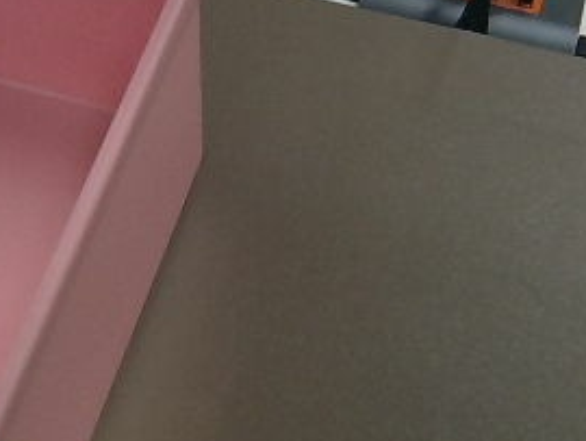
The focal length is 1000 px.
### Camera distance of the surface at (372, 248)?
A) 31.6 cm
B) 15.1 cm
A

### Tell me the distance from the camera to the surface at (328, 276).
A) 31.3 cm
B) 51.7 cm
A

### Tell me the distance between the surface at (391, 122) and the surface at (361, 200).
A) 5.3 cm
B) 1.0 cm
C) 1.7 cm
D) 3.0 cm
D

